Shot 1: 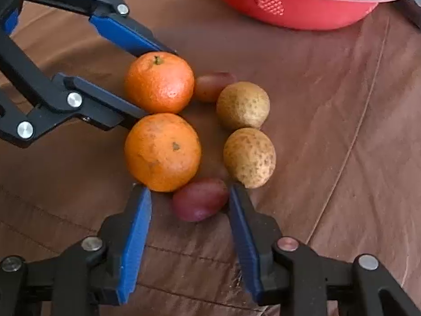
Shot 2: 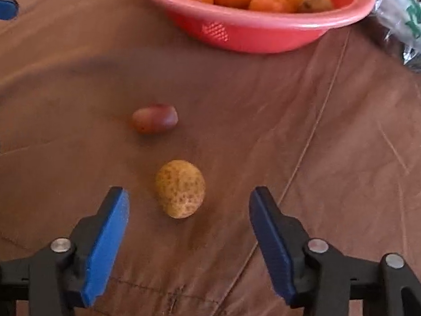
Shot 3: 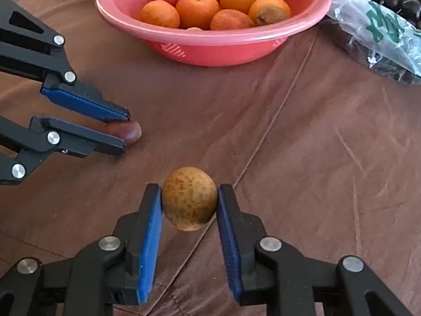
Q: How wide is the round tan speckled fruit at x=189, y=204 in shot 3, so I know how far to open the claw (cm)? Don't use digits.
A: two centimetres
